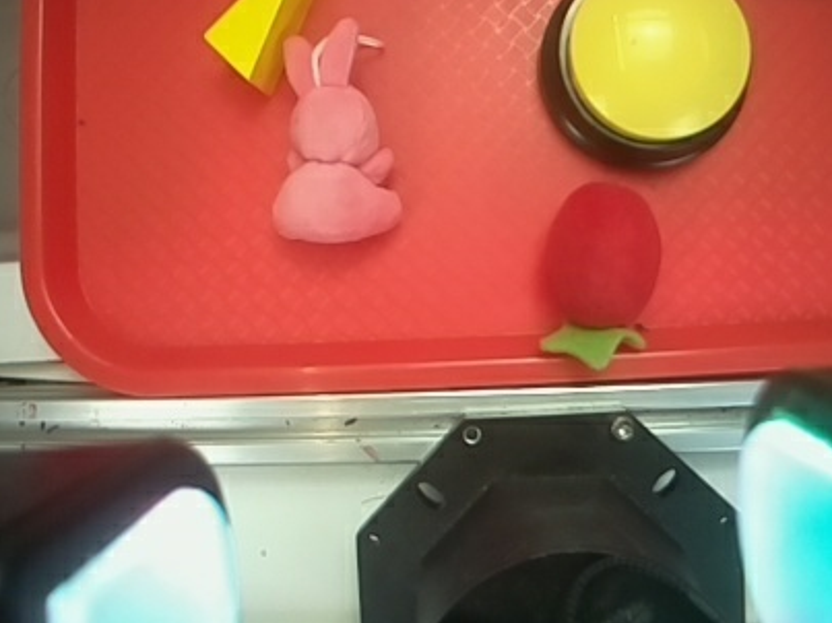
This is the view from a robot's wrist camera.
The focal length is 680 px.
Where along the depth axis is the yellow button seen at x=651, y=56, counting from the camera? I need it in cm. 25.8
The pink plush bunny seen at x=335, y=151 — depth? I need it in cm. 25.5
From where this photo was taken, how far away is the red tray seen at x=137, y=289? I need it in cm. 28.3
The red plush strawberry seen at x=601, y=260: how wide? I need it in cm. 4.2
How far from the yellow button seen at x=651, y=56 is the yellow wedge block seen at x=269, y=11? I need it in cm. 14.8
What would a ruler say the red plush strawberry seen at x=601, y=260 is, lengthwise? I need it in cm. 6.7
